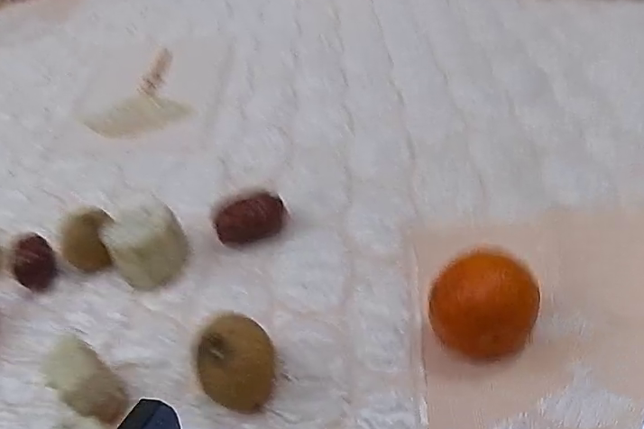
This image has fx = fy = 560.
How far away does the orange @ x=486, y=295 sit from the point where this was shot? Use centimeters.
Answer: Roughly 15.9 cm from the viewpoint.
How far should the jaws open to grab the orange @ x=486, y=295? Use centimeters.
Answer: Looks like 3.3 cm.
